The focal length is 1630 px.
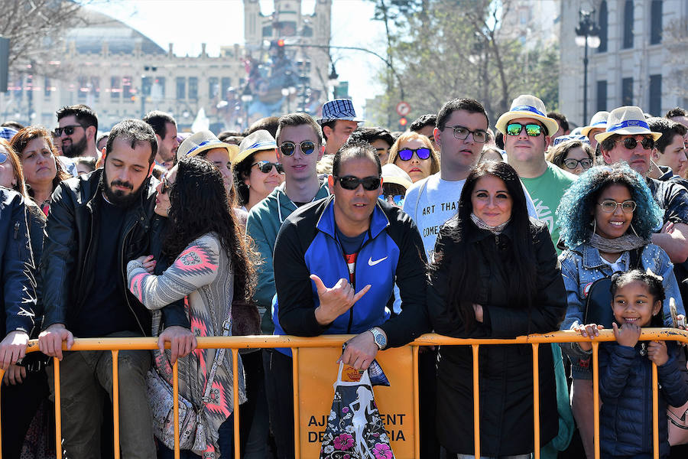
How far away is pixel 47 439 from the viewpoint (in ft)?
30.0

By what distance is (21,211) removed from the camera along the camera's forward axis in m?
8.75

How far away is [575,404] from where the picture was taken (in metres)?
8.61

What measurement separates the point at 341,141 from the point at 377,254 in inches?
284

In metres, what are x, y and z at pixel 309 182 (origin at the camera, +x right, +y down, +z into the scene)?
(-0.22, -0.29, 10.12)

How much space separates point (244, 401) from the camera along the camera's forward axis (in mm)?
8633

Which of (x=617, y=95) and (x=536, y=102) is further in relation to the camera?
(x=617, y=95)

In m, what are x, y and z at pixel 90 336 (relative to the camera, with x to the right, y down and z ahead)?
(-1.30, 0.55, 8.35)

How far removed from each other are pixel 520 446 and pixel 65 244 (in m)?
2.46

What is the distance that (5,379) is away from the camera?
8508mm

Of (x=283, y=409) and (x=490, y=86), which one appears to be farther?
(x=490, y=86)

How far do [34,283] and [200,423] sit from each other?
1290 mm

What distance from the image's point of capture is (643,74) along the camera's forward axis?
2793 inches

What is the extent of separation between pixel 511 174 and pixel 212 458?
6.81ft

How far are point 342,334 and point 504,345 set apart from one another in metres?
0.80

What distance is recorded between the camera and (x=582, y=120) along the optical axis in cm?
7844

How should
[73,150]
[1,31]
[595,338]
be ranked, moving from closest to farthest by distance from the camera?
[595,338] → [73,150] → [1,31]

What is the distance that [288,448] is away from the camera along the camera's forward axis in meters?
8.24

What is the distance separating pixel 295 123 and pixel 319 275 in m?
2.76

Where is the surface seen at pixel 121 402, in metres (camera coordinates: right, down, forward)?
(-1.09, 0.84, 7.96)

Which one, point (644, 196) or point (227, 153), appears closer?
point (644, 196)

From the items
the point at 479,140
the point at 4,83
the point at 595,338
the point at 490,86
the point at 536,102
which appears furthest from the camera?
the point at 490,86

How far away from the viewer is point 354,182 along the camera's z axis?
783cm
